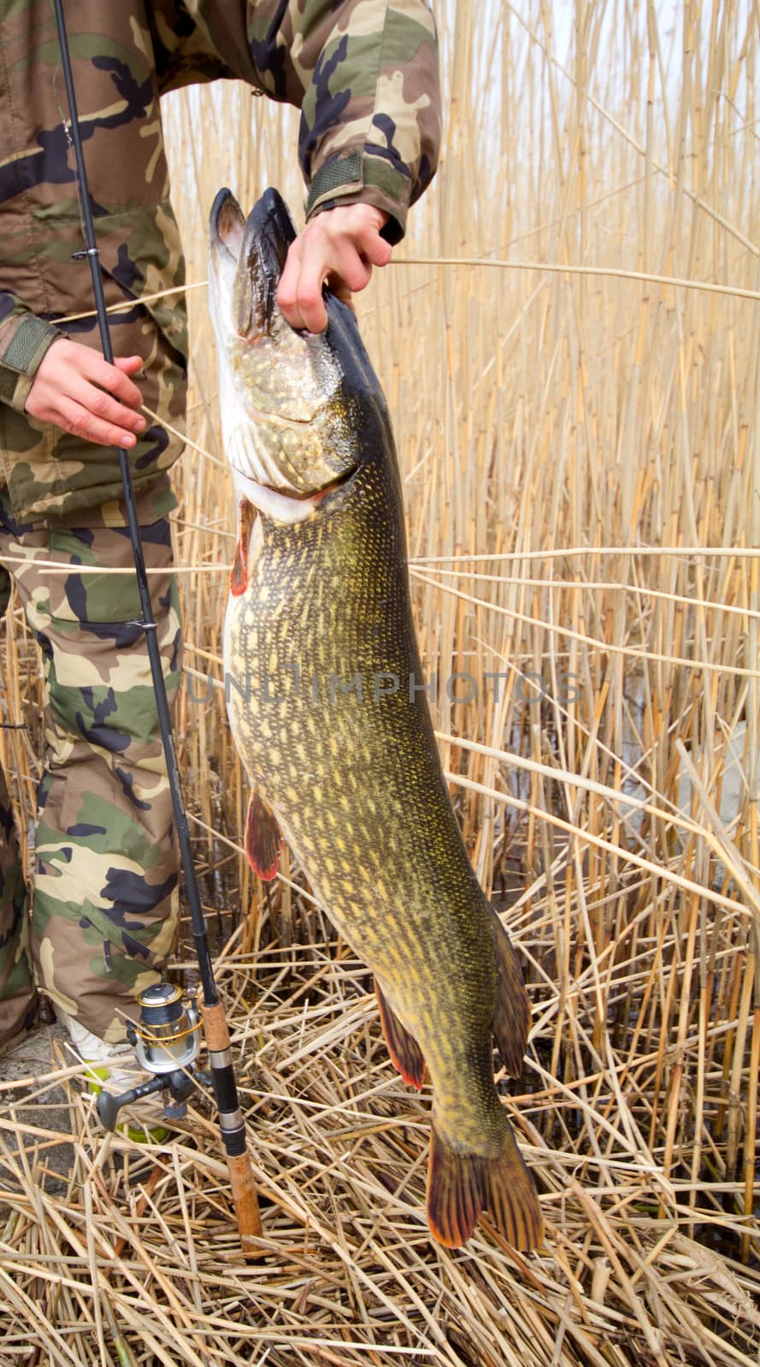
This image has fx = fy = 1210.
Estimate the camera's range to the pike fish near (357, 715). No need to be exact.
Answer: 0.92 metres.
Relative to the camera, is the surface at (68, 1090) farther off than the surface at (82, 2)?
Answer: Yes.
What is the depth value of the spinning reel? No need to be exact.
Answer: 1.14 metres.
